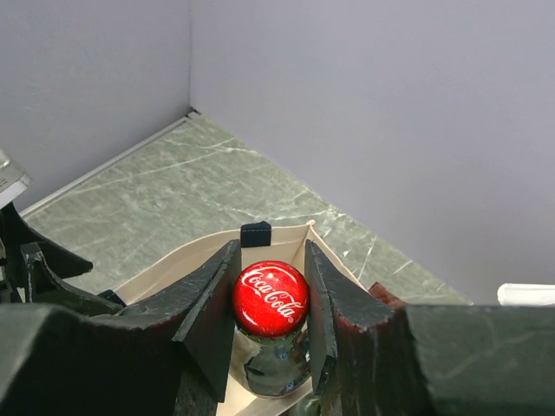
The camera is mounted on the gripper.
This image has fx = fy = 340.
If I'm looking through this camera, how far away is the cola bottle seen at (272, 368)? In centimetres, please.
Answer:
Looks like 14.5 centimetres.
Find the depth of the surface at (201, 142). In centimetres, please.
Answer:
The surface at (201, 142) sits about 82.4 centimetres away.
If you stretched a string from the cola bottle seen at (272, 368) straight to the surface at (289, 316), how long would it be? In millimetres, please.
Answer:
46 millimetres or so.
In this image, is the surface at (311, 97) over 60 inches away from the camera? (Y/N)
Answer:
N.
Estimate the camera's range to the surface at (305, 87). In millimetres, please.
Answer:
Depth: 665 millimetres.
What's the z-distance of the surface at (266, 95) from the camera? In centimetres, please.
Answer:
It's about 73.5 centimetres away.
